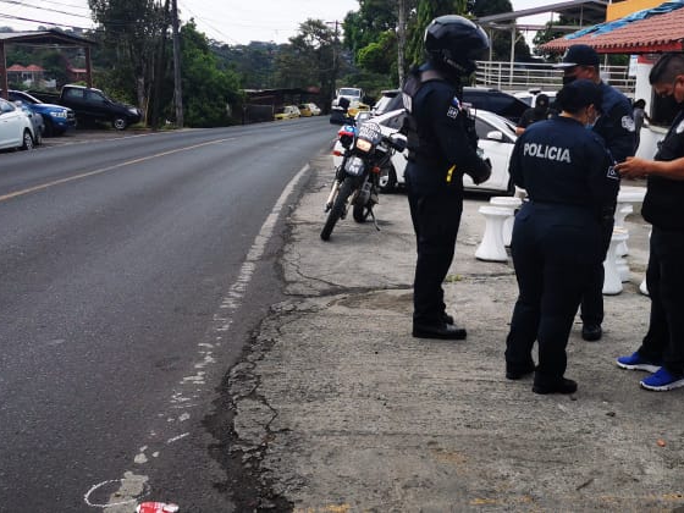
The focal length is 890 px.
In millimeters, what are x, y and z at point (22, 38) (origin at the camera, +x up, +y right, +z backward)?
(8972, -13065, -37906)

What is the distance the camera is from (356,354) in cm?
540

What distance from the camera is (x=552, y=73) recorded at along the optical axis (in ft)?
117

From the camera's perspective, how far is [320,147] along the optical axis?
2708 cm

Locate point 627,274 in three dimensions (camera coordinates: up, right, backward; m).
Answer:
(-0.15, 2.47, -7.51)

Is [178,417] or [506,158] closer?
[178,417]

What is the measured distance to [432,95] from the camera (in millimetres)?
5362

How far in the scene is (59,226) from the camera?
993 centimetres

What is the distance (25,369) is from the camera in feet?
16.8

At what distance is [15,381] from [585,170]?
3199 millimetres

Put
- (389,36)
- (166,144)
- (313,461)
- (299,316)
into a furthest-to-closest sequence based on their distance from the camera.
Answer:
(389,36)
(166,144)
(299,316)
(313,461)

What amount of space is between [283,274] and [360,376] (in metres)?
2.85

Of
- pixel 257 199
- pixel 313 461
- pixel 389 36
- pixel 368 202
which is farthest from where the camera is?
pixel 389 36

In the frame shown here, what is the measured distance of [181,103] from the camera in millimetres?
46890

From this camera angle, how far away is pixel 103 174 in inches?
626

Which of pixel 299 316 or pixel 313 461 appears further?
pixel 299 316

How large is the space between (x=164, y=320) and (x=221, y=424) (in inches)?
79.2

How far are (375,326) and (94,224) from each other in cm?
514

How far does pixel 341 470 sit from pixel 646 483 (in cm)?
129

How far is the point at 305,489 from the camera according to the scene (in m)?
3.62

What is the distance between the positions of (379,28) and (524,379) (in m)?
68.9

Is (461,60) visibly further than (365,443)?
Yes

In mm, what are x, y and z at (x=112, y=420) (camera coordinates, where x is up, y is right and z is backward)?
(-783, -1085, -4352)
